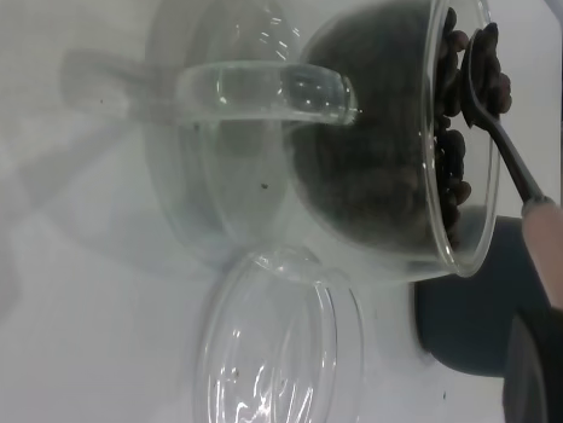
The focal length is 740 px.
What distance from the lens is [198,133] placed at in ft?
0.768

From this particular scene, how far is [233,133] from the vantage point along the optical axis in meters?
0.250

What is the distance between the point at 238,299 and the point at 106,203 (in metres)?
0.072

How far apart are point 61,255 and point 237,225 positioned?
0.079m

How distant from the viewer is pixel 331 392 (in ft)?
1.075

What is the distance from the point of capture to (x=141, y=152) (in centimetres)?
21.1

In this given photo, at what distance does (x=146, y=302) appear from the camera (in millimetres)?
216

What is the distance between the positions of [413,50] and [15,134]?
0.099 m

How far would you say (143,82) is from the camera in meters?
0.211

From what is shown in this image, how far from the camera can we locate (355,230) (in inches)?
8.26

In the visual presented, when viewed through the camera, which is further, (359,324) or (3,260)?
(359,324)

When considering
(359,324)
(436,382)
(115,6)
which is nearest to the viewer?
(115,6)

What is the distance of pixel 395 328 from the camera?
39.0 cm

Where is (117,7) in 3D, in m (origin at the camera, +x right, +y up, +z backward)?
(-0.044, 0.055, -0.201)

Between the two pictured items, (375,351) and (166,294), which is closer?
(166,294)

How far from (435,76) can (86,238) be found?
3.89 inches

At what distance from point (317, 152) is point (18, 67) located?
0.257 feet

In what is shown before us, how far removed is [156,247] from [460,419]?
1.139 feet

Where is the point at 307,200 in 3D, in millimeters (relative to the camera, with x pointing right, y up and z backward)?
(8, 3, -219)

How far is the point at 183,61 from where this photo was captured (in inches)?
8.92

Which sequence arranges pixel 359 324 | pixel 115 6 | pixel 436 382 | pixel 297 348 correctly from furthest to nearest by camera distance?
pixel 436 382, pixel 359 324, pixel 297 348, pixel 115 6

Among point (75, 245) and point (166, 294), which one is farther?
point (166, 294)

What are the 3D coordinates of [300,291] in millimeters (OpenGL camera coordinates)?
(8, -32, -296)
